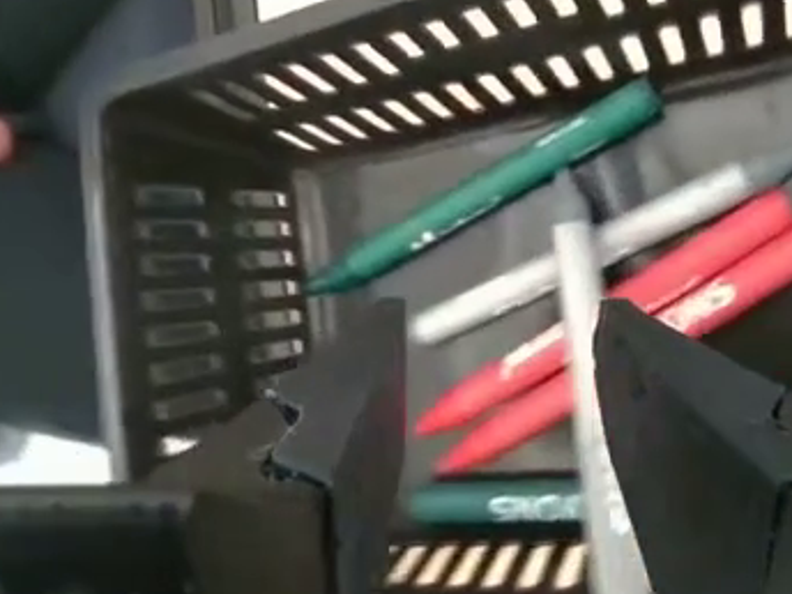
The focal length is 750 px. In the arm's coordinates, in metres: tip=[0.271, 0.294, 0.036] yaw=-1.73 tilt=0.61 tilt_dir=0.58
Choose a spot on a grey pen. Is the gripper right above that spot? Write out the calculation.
Grey pen: pixel (574, 277)
Spot straight below the gripper: (575, 312)
Gap right in the picture ≈ 0.000 m
Gap up in the picture ≈ 0.007 m
Picture right, in the arm's axes = (cos(yaw), sin(yaw)) = (cos(-1.73), sin(-1.73)) = (-0.159, -0.987)
Picture up, in the arm's axes = (-sin(yaw), cos(yaw)) = (0.987, -0.159)
Move = gap right · picture right + gap up · picture up = 0.000 · (-0.159, -0.987) + 0.007 · (0.987, -0.159) = (0.007, -0.001) m
Goal = tip + move = (0.271, 0.294) + (0.007, -0.001) = (0.278, 0.293) m
Length of the move = √(0.007² + (-0.001)²) = 0.007 m
Lined up (within 0.02 m)? 0.007 < 0.02, so yes
